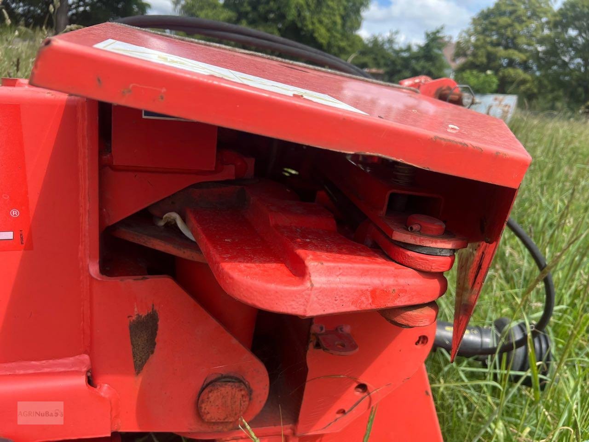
how long is the thing, the white sticker label @ <219, 73>
(in inches) Leave out the unit. 10.2
Estimate how far from the lens the red painted metal panel @ <285, 108> is. (in inches) Leave out the unit. 19.8
